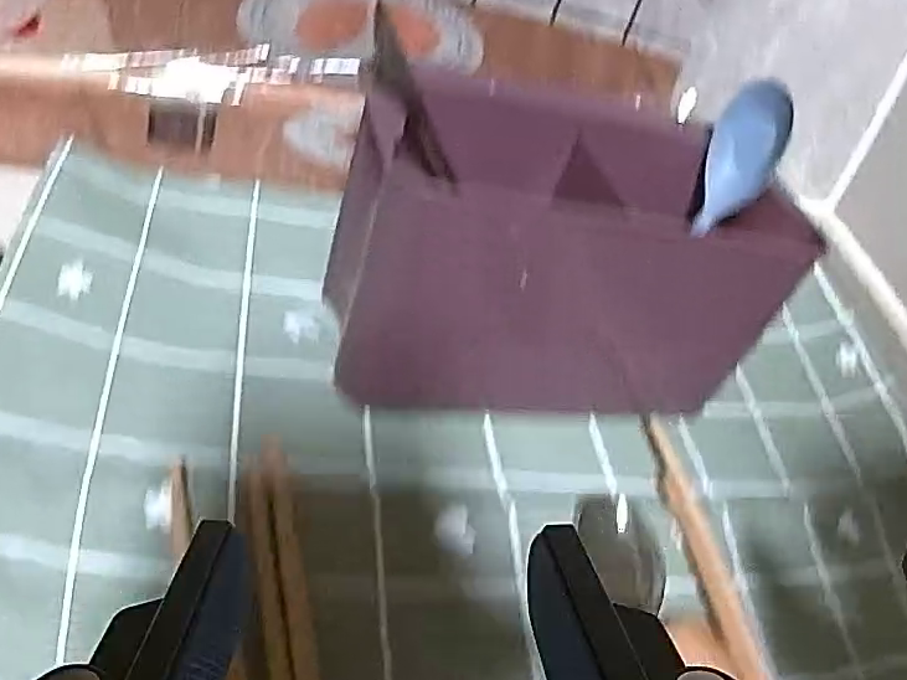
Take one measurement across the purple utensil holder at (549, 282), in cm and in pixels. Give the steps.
Actual size: about 13.3 cm
Opposite edges: (548, 411), (602, 99)
Size in the image = sqrt((602 - 548)^2 + (411 - 99)^2) = 317 px
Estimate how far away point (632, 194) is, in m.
0.326
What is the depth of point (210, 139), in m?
0.361
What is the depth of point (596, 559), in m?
0.261
